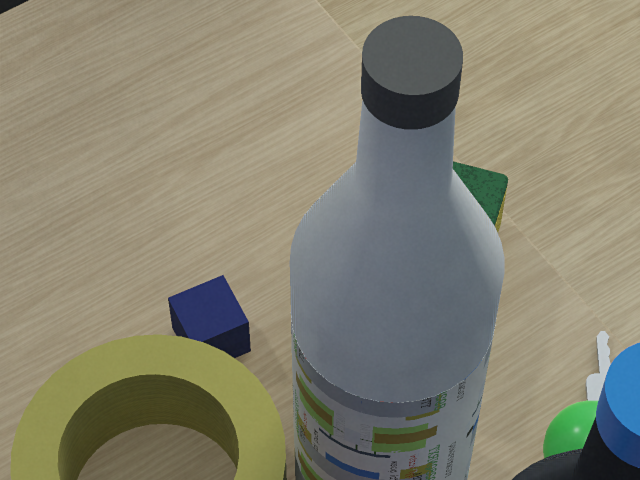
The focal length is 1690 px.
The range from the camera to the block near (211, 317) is 77 cm.
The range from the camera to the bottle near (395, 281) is 56 cm.
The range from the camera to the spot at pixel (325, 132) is 86 cm.
